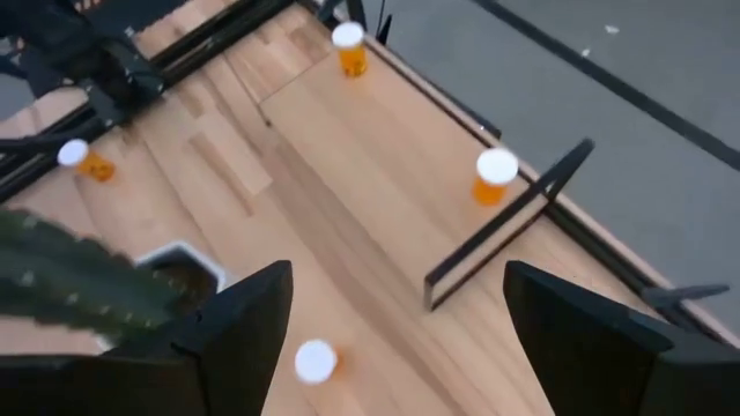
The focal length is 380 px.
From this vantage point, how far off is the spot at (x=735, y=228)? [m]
about 1.273 m
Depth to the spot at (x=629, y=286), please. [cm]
about 44.9 cm
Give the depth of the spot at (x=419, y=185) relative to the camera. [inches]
about 19.7 in
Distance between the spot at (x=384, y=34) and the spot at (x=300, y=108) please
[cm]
about 62.6 cm
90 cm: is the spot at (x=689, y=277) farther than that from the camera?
yes
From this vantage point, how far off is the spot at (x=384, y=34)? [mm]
about 1072 mm
